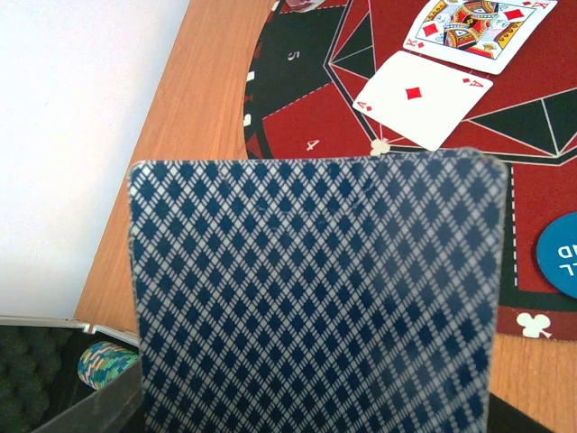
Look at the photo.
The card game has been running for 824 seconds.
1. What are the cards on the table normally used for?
Playing card games
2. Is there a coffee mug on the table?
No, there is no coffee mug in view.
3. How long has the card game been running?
824 seconds
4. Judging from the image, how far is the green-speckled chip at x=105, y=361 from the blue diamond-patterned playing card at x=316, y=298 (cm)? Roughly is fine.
about 31 centimetres
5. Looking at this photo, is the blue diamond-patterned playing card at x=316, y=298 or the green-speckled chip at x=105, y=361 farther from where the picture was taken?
the green-speckled chip
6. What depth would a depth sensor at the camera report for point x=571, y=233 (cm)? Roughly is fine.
about 19 centimetres
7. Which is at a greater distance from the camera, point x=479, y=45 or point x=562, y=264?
point x=479, y=45
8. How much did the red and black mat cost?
The photo doesn't show what the mat cost, so I can't tell.
